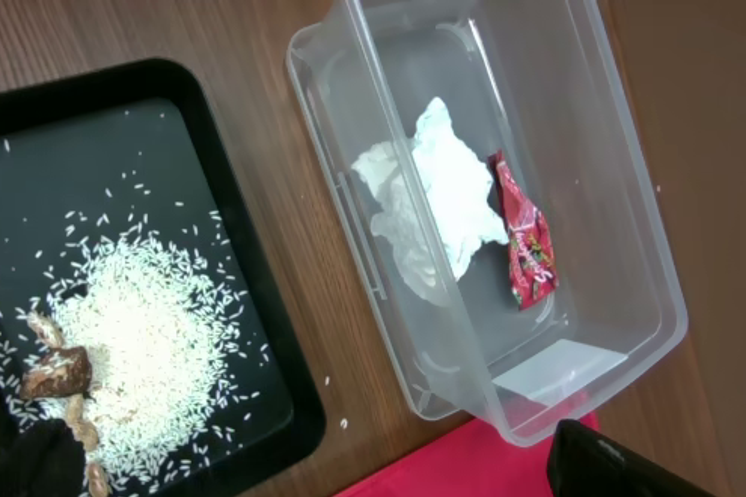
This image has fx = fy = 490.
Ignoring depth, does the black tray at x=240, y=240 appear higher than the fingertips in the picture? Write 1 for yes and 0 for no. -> 1
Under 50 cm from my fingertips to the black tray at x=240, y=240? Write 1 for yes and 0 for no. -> 1
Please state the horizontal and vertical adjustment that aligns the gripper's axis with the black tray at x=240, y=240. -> 5.3 cm left / 5.8 cm down
